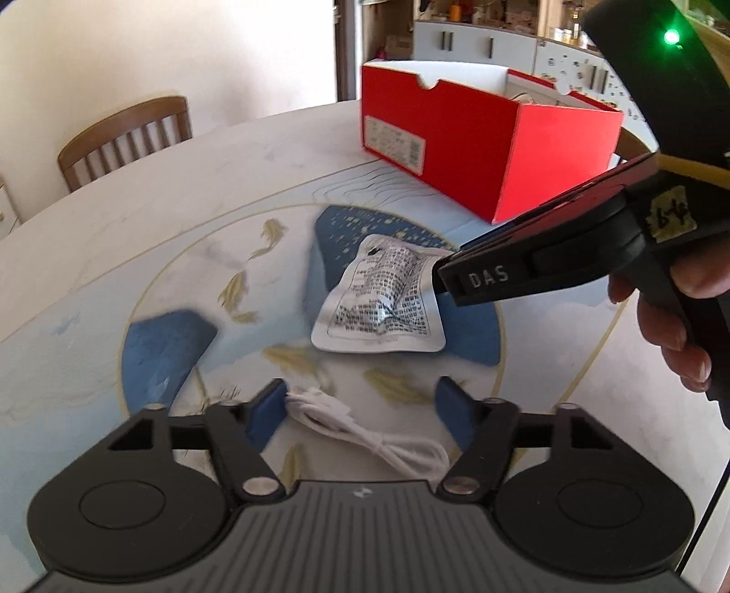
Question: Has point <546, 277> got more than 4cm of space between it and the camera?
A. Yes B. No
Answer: A

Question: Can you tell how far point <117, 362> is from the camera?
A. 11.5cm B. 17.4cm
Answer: B

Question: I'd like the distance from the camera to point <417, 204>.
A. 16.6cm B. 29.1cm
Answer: B

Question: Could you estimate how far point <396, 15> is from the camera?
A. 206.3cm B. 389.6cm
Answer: A

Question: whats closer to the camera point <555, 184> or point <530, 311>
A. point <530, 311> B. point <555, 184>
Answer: A

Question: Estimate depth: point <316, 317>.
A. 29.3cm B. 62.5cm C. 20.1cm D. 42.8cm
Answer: C

